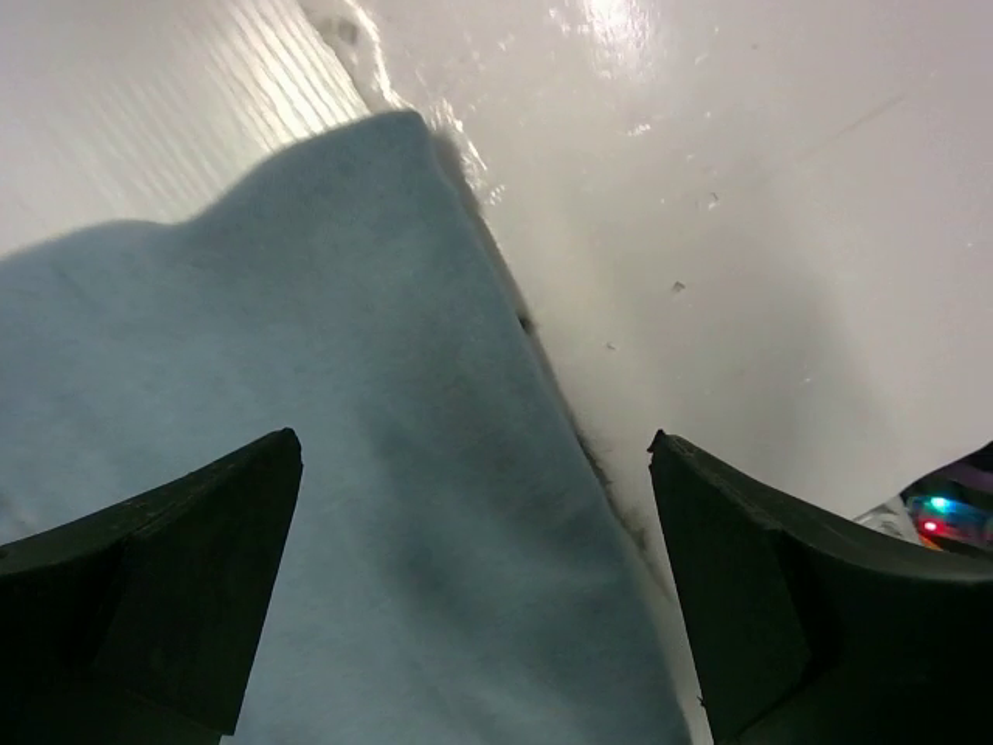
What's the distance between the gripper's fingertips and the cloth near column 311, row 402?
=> 72 mm.
